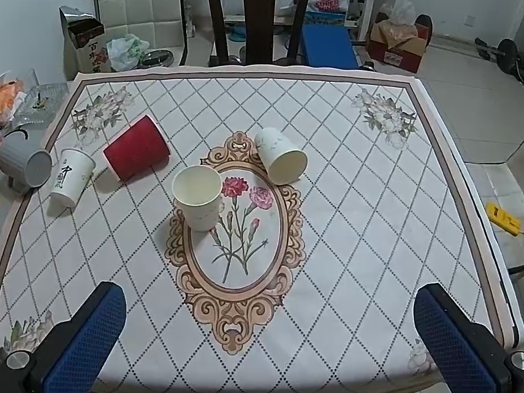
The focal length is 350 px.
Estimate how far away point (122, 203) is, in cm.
58.1
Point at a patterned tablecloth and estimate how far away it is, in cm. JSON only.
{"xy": [328, 282], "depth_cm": 50.9}
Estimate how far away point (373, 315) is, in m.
0.477
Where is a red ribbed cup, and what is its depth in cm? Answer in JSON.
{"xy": [136, 147], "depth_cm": 57.8}
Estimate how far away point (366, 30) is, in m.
2.237
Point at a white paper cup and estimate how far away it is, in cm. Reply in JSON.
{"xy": [200, 196], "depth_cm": 49.5}
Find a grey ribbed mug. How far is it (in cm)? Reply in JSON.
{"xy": [25, 159], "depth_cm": 53.8}
